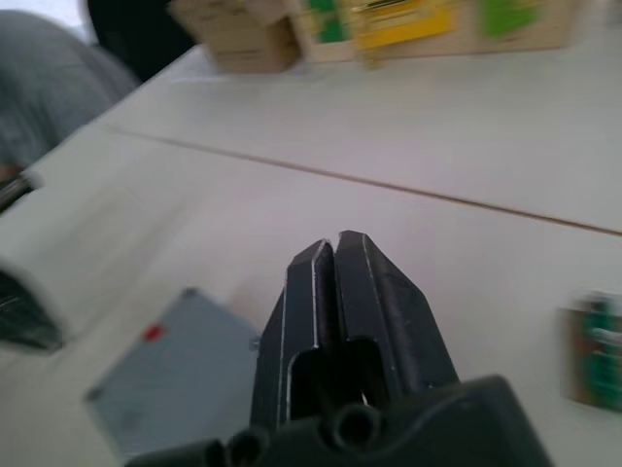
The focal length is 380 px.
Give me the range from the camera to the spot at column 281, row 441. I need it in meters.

0.053 m

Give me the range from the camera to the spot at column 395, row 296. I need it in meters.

0.068 m

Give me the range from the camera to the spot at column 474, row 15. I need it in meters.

0.342 m

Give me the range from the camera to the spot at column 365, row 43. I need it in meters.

0.408 m

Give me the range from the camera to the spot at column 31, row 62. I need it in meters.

0.839 m

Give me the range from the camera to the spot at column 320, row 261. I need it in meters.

0.082 m

